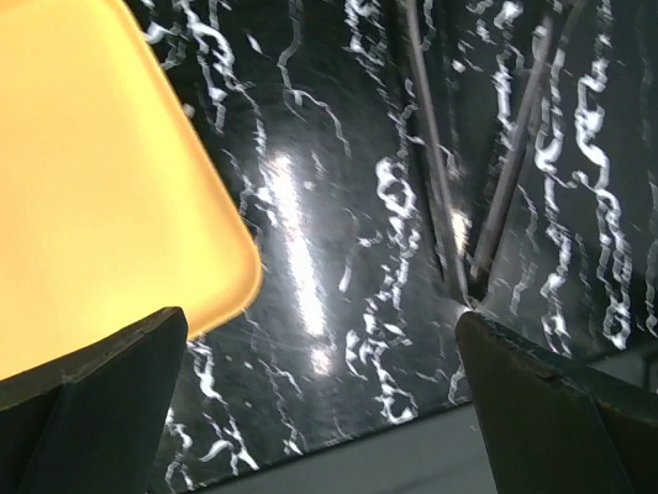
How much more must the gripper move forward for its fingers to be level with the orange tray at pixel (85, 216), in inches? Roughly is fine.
5 inches.
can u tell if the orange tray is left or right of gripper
Left.
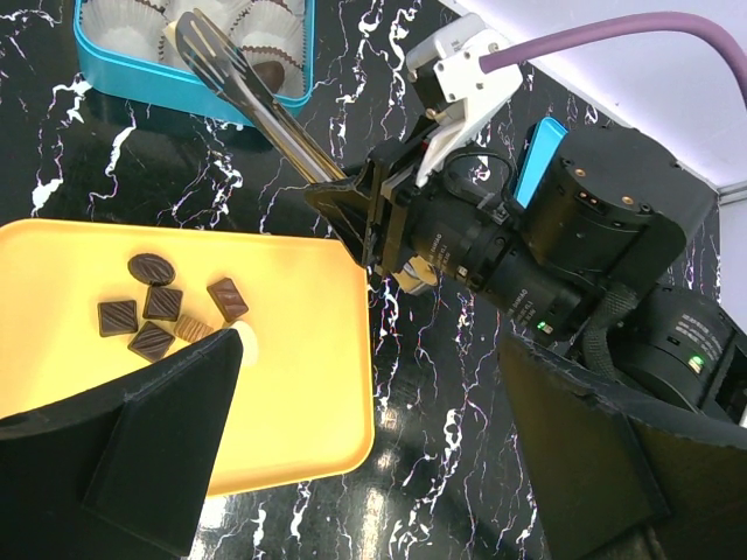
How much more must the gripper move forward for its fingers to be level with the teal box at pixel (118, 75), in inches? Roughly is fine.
11 inches.
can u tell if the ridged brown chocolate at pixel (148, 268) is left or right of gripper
Left.
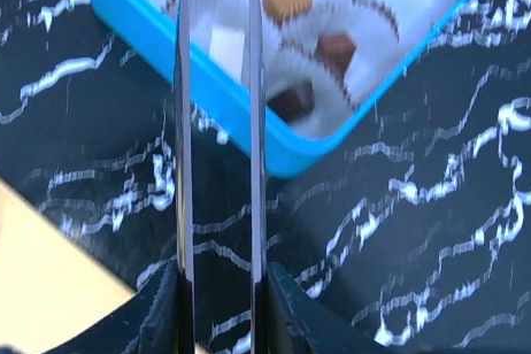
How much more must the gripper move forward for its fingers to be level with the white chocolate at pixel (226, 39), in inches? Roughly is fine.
7 inches.
